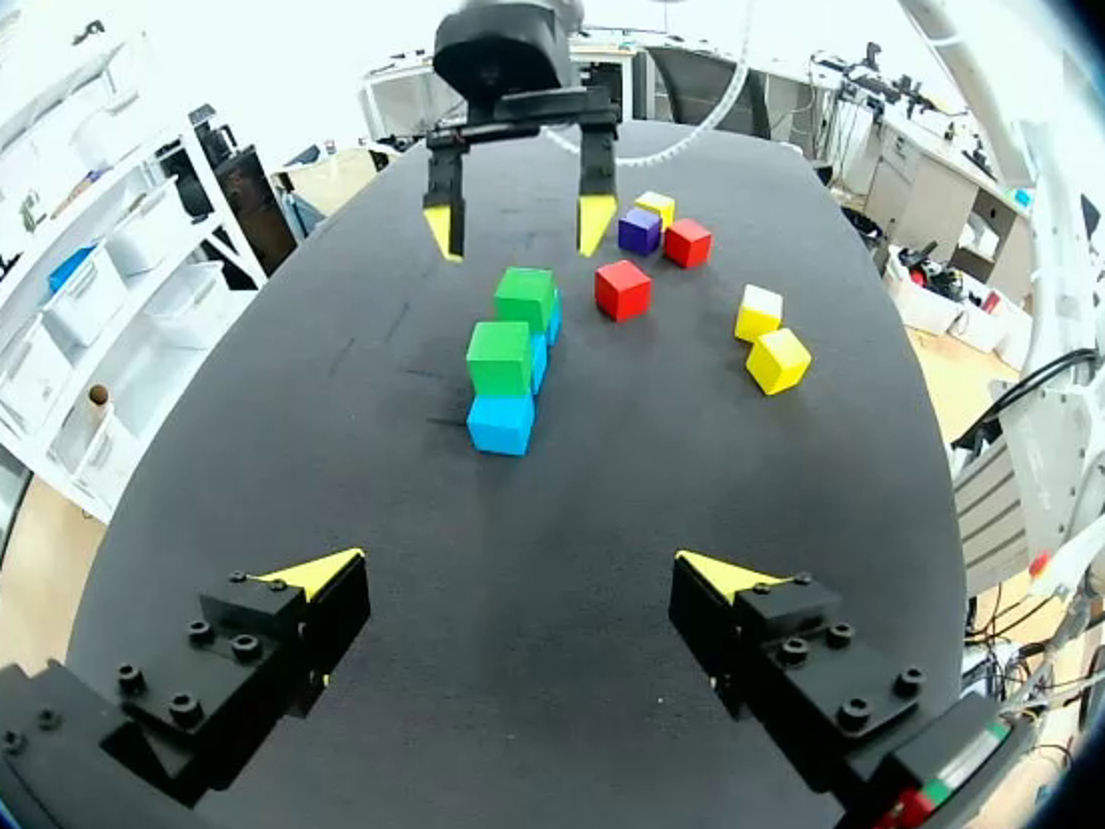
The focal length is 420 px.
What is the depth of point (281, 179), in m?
1.153
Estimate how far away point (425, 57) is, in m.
2.021
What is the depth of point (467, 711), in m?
0.164
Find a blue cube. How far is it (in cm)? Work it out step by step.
Position in the image: (501, 423)
Opposite edges: (469, 425), (531, 425)
Apparent span = 531 - 469 = 62 px
True span: about 3.4 cm
Depth = focal length * true span / apparent span = 420 * 3.4 / 62 = 23.0 cm
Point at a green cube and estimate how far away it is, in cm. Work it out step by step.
Position in the image: (501, 355)
Opposite edges: (499, 323), (499, 395)
Apparent span = 395 - 323 = 72 px
True span: about 4.0 cm
Depth = focal length * true span / apparent span = 420 * 4.0 / 72 = 23.3 cm
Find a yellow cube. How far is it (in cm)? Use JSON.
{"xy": [781, 359], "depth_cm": 23.0}
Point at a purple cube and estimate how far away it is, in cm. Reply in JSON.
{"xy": [639, 225], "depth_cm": 33.4}
